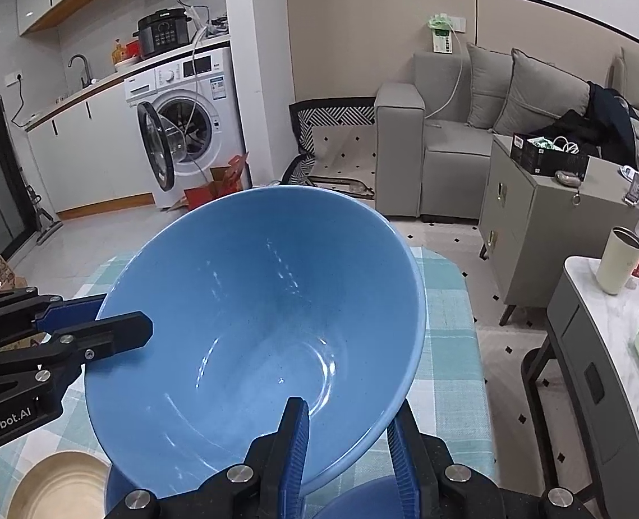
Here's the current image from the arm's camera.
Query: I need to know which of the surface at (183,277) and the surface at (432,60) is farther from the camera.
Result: The surface at (432,60).
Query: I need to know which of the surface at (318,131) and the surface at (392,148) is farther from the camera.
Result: The surface at (318,131).
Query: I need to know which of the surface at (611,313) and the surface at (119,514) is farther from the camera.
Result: The surface at (611,313).
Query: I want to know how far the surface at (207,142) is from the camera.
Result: ~1.63 meters.
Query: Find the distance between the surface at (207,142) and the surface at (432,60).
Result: ~1.24 meters.
